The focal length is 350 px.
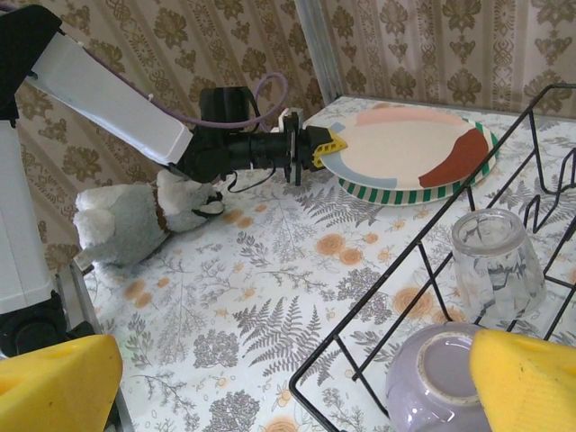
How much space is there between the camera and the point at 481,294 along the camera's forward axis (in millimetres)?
304

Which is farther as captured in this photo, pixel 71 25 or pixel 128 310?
pixel 71 25

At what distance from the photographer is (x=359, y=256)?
1.516ft

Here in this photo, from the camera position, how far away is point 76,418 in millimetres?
77

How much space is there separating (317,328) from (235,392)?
0.112m

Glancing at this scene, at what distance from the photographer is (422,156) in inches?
21.05

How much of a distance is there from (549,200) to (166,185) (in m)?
0.557

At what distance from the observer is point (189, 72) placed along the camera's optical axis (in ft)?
2.381

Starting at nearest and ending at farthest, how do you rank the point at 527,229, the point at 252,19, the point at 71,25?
the point at 527,229, the point at 71,25, the point at 252,19

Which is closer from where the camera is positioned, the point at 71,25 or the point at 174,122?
the point at 174,122

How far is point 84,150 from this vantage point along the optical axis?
0.658 metres

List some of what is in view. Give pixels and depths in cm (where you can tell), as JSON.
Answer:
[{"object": "white plush dog", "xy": [135, 220], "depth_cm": 57.8}, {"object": "small clear glass", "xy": [499, 261]}]

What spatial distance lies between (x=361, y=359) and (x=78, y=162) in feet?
2.013

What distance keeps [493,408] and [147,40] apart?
760mm

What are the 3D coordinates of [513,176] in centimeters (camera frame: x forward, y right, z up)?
(38.7, 24.7, 4.3)

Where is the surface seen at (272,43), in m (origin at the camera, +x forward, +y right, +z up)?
(0.812, -0.043, 0.399)

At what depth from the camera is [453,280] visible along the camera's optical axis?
0.389 metres

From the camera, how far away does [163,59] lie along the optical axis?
2.258ft
